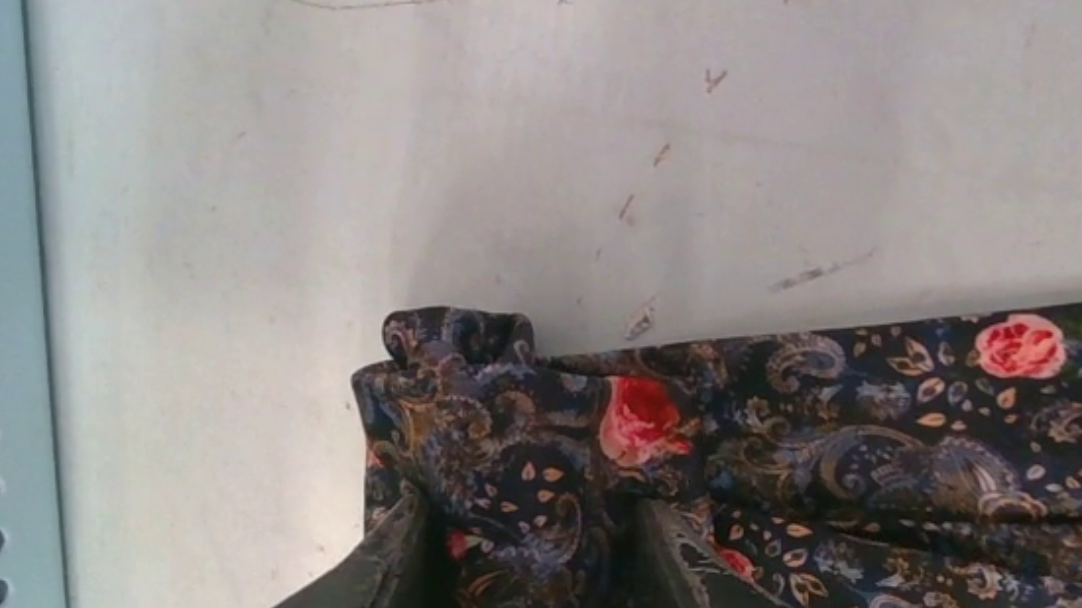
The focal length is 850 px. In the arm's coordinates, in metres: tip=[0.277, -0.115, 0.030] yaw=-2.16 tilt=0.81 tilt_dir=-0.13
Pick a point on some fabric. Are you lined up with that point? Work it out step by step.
Fabric: at (1061, 485)
Where the gripper would land if lowered vertically: (540, 519)
Offset right in the image ≈ 0.081 m
Offset up in the image ≈ 0.011 m
Image right, in the arm's axes = (cos(yaw), sin(yaw)) = (cos(-2.16), sin(-2.16)) = (-0.556, -0.831)
Image up, in the arm's axes = (-sin(yaw), cos(yaw)) = (0.831, -0.556)
Move = offset right × image right + offset up × image up = 0.081 × (-0.556, -0.831) + 0.011 × (0.831, -0.556) = (-0.036, -0.073) m
Target = tip + move = (0.277, -0.115) + (-0.036, -0.073) = (0.241, -0.188) m
Distance to move = √((-0.036)² + (-0.073)²) = 0.081 m
Lined up (within 0.02 m)? 0.081 ≥ 0.02, so no
